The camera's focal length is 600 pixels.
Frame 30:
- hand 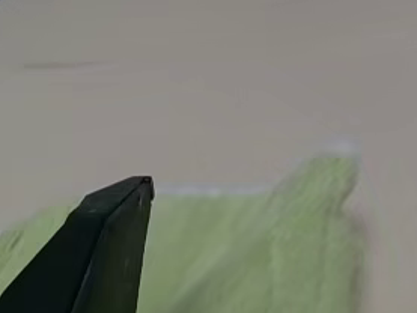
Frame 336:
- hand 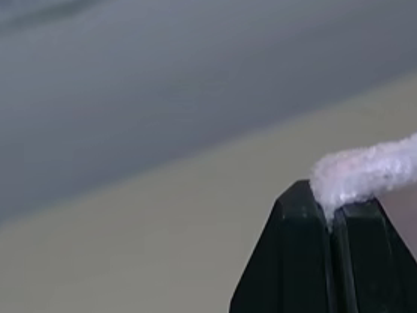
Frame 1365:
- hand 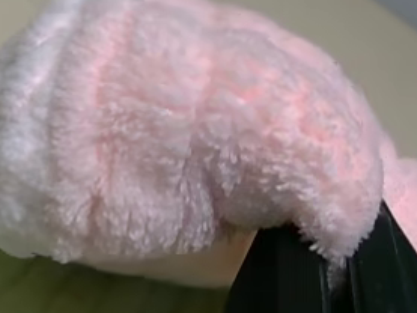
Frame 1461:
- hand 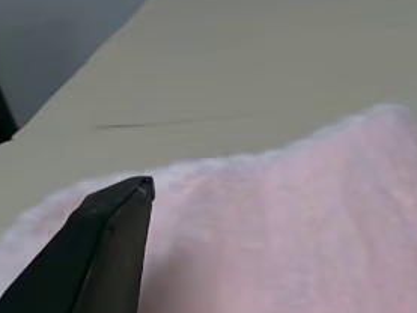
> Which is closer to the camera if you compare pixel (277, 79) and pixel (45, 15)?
It looks like pixel (277, 79) is nearer.
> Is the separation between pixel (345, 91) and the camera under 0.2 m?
no
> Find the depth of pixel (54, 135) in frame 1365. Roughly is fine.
Pixel (54, 135) in frame 1365 sits about 0.10 m away.
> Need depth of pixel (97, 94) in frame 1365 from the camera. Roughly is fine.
About 0.10 m from the camera.
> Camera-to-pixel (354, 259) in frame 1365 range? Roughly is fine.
It's about 0.09 m away.
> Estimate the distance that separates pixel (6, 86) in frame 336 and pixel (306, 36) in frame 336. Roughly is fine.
approx 0.61 m
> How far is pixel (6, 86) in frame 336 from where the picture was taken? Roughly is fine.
It's 1.20 m away.
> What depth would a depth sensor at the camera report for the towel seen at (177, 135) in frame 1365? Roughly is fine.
The towel seen at (177, 135) in frame 1365 sits about 0.10 m away.
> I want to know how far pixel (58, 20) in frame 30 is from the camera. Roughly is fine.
Maybe 0.49 m.
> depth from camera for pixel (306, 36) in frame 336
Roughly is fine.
It's about 1.25 m away.
